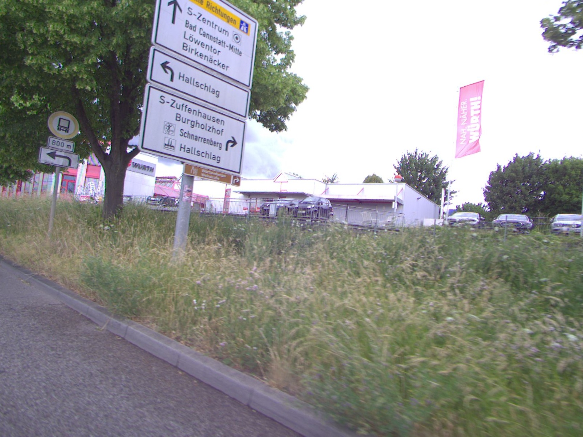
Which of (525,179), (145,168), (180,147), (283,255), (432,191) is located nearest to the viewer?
(180,147)

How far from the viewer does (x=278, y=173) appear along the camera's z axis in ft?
156

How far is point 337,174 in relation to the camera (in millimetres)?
69442

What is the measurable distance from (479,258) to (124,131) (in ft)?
31.8

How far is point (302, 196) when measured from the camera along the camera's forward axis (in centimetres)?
4485

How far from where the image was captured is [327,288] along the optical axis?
620cm

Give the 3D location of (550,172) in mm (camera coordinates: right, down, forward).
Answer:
(34050, -5839, 45705)

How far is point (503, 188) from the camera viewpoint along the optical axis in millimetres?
49404

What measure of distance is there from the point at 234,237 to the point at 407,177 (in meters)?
53.0

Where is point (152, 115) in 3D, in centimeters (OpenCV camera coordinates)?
(-231, -164, 616)

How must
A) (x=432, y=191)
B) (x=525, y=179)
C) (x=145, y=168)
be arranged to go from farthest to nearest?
(x=432, y=191) → (x=525, y=179) → (x=145, y=168)

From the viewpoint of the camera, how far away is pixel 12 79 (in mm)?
8100

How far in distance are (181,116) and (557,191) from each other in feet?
172

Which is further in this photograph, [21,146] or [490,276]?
[21,146]

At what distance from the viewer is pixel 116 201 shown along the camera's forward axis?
1060cm

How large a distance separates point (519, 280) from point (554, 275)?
62 cm

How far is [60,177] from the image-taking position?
38456 mm

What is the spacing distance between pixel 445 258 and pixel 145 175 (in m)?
44.1

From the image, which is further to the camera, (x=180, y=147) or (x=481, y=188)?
(x=481, y=188)

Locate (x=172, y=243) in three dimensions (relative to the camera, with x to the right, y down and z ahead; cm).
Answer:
(-267, 55, 825)

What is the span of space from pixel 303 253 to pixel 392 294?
8.86 feet

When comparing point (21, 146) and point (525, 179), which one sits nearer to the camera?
point (21, 146)

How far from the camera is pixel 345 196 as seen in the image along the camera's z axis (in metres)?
41.4
